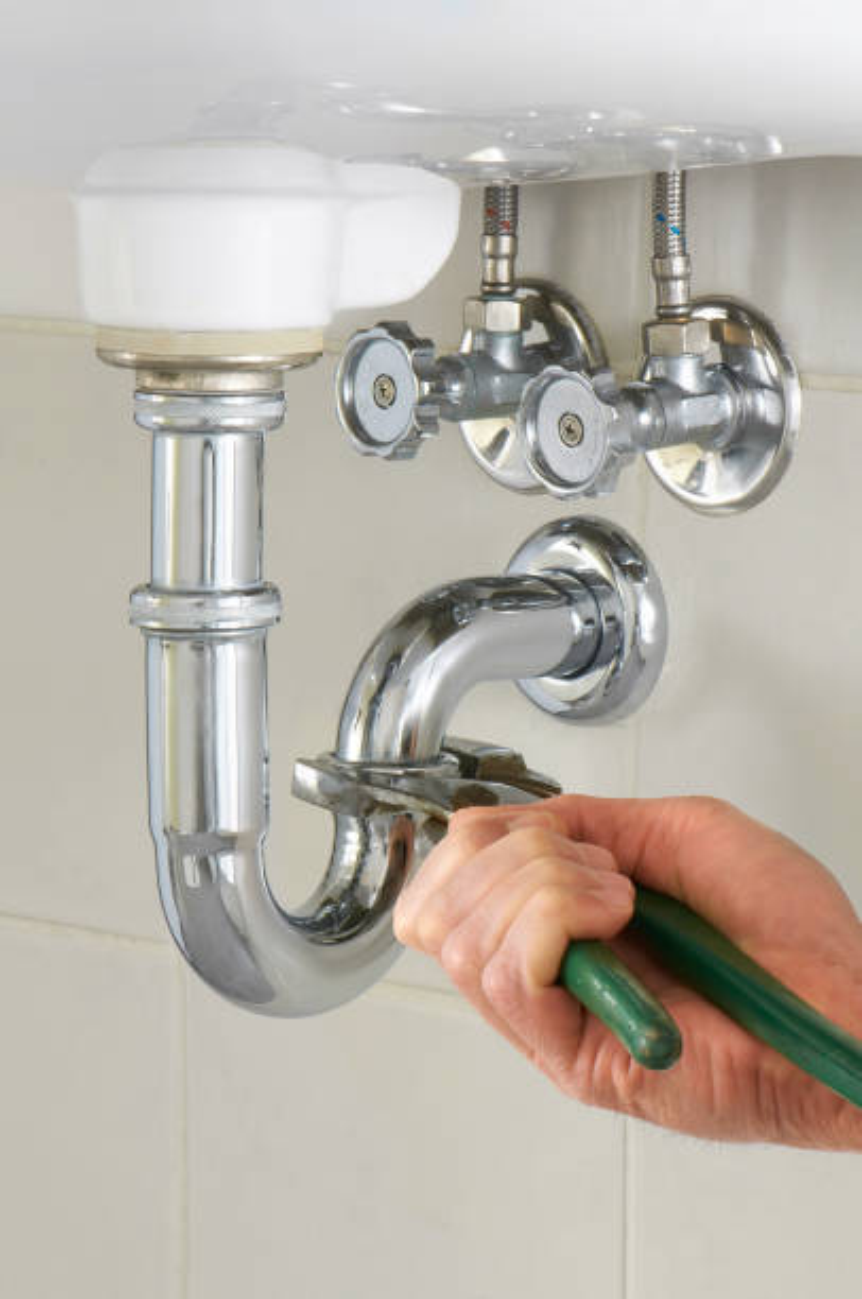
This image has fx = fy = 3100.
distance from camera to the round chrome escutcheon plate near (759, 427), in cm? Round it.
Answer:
Looks like 99 centimeters.
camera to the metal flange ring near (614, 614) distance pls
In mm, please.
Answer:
1011 millimeters.
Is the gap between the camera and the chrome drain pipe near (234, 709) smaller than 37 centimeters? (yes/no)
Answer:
No.
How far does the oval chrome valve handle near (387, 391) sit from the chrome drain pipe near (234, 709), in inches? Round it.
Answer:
My estimate is 5 inches.
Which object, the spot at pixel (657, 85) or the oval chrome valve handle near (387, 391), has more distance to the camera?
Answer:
I think the oval chrome valve handle near (387, 391).
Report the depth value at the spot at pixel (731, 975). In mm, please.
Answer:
Depth: 758 millimeters.
